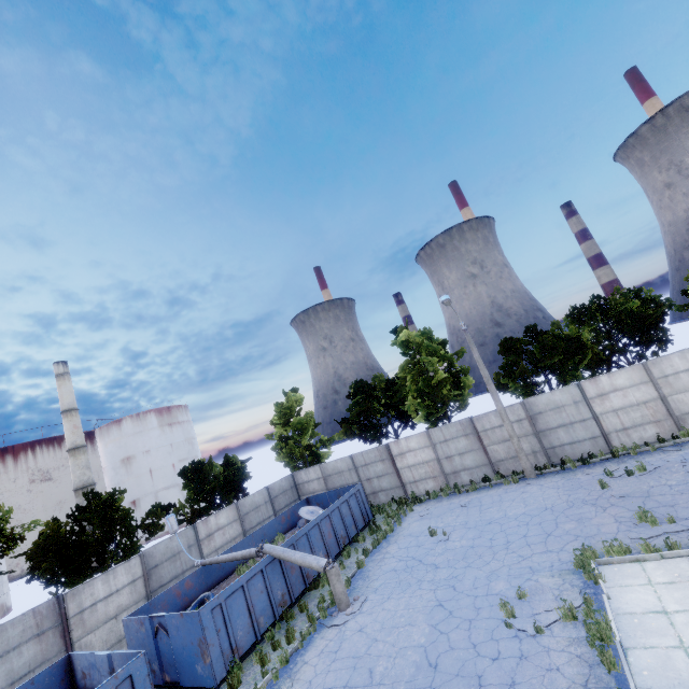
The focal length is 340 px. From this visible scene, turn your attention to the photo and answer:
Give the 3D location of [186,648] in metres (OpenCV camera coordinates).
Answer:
(-4.98, 9.61, 10.88)

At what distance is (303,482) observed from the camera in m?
26.3

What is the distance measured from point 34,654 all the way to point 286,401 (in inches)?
771

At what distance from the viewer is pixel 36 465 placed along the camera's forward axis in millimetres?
65938

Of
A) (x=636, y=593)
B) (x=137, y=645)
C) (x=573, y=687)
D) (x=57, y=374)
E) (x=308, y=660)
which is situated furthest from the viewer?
(x=57, y=374)

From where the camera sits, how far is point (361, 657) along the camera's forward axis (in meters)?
9.55

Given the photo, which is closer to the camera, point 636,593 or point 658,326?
point 636,593

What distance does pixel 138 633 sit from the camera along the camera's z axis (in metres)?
12.1

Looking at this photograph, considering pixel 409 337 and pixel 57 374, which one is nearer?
pixel 409 337

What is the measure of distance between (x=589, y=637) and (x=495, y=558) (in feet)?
15.7

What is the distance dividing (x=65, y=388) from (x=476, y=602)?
51.1 meters

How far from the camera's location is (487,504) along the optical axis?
16.8m

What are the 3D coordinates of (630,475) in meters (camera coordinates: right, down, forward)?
(11.77, 5.39, 14.19)

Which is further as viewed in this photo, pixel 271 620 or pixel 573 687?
pixel 271 620

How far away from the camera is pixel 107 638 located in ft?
46.1

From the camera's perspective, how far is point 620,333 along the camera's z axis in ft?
72.0

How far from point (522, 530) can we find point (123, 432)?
52542 mm

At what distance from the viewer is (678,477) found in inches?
500

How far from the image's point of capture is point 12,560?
196ft

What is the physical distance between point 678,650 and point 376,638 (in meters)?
7.04

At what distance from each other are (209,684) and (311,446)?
2049 centimetres

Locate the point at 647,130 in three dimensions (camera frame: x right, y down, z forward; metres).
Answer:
(67.96, -47.92, 77.25)

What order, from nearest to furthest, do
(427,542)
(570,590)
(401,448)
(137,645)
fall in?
(570,590) < (137,645) < (427,542) < (401,448)
